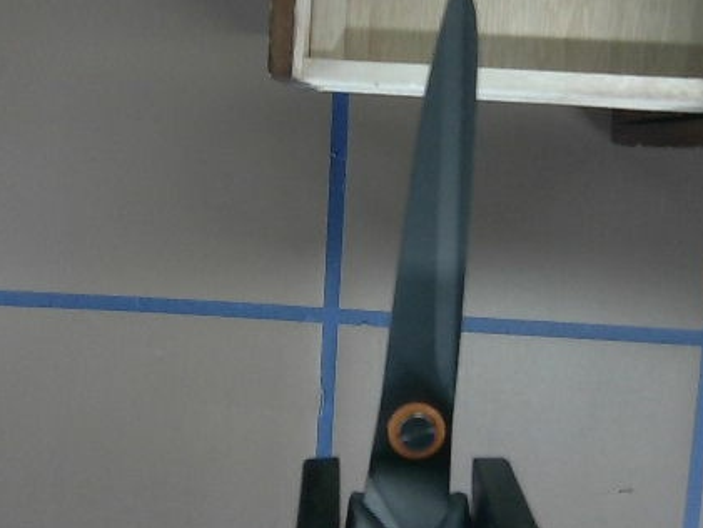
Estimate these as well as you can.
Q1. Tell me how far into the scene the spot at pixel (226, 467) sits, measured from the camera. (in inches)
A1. ~19.9 inches.

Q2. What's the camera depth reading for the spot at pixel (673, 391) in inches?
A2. ~19.4 inches.

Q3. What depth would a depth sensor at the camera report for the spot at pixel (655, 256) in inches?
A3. ~18.8 inches.

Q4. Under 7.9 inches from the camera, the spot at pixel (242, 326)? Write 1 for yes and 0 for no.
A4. 0

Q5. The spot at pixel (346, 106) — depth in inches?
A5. ~18.3 inches.

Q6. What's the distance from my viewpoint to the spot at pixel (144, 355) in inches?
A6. ~19.4 inches.

